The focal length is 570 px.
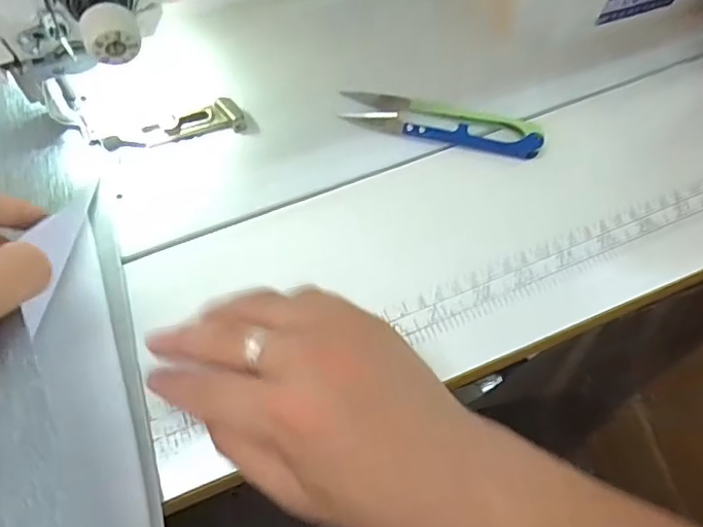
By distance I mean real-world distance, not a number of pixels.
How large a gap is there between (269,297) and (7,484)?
11.1 cm

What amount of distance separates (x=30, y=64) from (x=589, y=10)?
0.995 feet

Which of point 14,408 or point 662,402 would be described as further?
point 662,402

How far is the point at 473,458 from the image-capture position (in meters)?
0.21

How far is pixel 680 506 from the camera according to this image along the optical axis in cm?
46.9

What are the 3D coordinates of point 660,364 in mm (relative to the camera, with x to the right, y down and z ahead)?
(255, 84, 482)

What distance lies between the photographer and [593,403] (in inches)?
22.00

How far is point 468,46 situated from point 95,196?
24.1cm

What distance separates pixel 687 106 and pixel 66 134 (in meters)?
0.37

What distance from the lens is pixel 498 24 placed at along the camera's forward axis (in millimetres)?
352

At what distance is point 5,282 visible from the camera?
0.21 m

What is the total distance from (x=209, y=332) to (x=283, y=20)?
230 millimetres

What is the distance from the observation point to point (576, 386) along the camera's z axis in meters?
0.59

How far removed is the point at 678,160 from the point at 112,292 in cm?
31.9

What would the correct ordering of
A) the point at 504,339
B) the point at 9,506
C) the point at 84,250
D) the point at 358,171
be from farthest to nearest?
the point at 504,339 > the point at 358,171 > the point at 84,250 > the point at 9,506

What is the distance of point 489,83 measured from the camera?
354 mm

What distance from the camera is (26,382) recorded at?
0.21 metres

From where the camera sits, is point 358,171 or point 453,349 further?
point 453,349

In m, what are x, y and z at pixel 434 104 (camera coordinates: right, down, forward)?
(0.050, -0.096, 0.345)

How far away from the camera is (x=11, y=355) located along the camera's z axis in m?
0.22

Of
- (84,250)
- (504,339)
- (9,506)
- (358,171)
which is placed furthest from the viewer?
(504,339)

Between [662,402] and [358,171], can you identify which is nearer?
[358,171]

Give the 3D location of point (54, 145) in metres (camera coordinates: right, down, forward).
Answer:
(-0.165, -0.065, 0.314)
